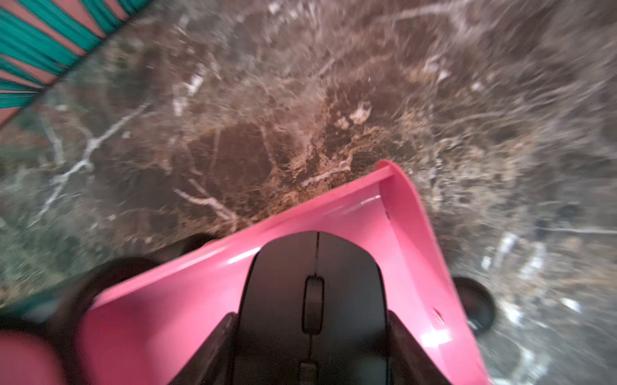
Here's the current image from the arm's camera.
What distance is pixel (328,47) from the camera at? No need to be exact.
Answer: 167 millimetres
Relative to the camera, is pixel (337,90) farther off than pixel (255,156)? (Y/N)
Answer: N
Of pixel (373,331) and pixel (437,149), which has the smaller depth?
Answer: pixel (373,331)
What's the camera's distance to pixel (539,99)? No need to be exact.
Answer: 132 millimetres
What is the depth value of pixel (322,34)? No need to be exact.
Answer: 167 millimetres
